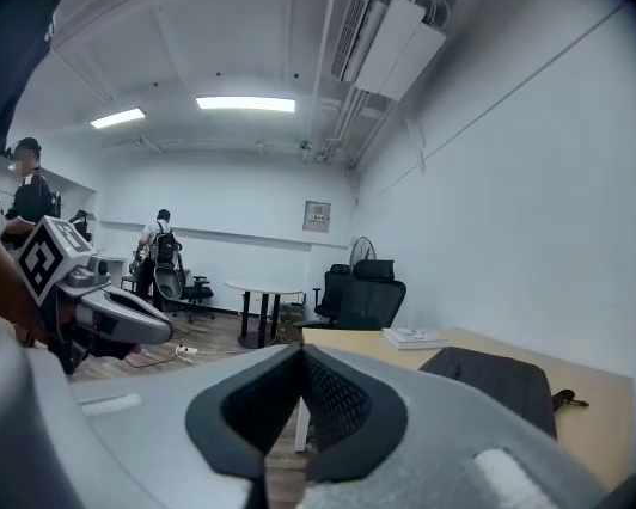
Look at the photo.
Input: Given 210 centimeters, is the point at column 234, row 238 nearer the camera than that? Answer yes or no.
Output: no
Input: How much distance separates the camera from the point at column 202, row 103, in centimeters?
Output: 142.6 centimeters
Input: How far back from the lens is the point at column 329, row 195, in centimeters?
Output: 302.8 centimeters
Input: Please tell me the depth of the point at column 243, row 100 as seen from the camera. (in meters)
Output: 1.488 meters
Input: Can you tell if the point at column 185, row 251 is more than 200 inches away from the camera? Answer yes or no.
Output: no
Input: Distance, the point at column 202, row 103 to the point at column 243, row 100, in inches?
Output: 19.4 inches
